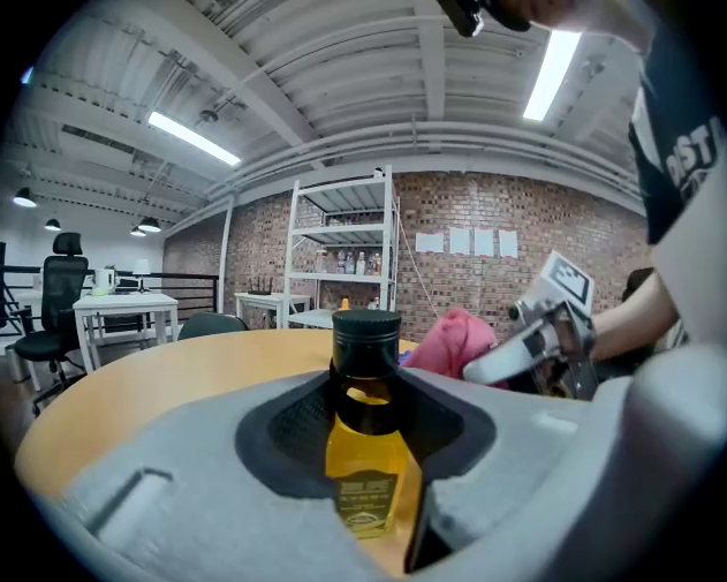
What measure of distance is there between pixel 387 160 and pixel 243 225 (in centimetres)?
264.6

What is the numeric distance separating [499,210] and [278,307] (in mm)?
2648

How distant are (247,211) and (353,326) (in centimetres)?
364.3

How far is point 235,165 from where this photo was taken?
223.3cm

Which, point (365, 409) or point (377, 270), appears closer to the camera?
point (365, 409)

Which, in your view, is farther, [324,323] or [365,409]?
[324,323]

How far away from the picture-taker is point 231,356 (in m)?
0.41

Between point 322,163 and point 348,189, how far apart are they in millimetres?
1081

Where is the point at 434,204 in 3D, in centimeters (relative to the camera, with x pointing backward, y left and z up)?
(-177.1, -81.4, 98.4)

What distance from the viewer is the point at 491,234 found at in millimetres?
1597

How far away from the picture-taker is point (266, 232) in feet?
8.20

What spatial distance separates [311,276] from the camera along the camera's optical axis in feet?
5.02

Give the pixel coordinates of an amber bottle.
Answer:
(365, 459)

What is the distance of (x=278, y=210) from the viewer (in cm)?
243.3

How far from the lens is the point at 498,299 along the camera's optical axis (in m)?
1.60

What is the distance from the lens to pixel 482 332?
0.478 feet

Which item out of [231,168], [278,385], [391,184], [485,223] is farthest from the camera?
[231,168]

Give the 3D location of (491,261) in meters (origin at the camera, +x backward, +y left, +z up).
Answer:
(-1.610, -1.378, 0.317)
